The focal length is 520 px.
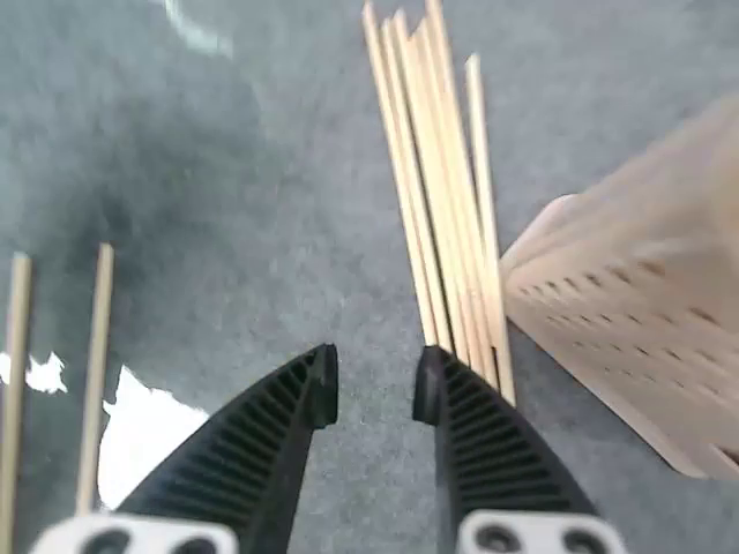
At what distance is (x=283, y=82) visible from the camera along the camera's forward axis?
268 millimetres

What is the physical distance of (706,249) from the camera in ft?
0.36

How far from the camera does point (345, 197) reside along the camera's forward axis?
0.858 ft

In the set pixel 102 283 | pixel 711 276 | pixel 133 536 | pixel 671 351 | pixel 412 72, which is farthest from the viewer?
pixel 412 72

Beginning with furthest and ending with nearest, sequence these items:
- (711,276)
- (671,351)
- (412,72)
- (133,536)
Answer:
(412,72) > (671,351) > (711,276) > (133,536)

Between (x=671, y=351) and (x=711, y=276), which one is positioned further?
(x=671, y=351)

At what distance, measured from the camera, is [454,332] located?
25.4 centimetres

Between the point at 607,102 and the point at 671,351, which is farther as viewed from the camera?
the point at 607,102

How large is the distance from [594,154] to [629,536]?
0.624 feet

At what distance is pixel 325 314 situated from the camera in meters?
0.25

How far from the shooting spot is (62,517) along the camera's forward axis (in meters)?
0.23

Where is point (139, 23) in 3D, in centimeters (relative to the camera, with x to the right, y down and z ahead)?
(-12.4, -13.0, 26.8)

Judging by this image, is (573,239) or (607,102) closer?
(573,239)

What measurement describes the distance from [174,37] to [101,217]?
0.328 feet

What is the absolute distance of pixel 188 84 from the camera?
0.868 ft

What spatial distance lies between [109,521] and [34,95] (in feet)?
0.87

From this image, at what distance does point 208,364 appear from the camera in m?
0.24

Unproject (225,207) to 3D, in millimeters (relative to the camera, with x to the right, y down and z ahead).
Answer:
(-77, -35, 256)

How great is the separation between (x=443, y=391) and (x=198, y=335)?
168 millimetres

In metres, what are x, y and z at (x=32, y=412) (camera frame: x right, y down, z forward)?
(-0.158, 0.061, 0.236)

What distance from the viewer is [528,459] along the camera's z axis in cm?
9.3

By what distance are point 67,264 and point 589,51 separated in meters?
0.29

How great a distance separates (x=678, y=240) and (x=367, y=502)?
0.604ft
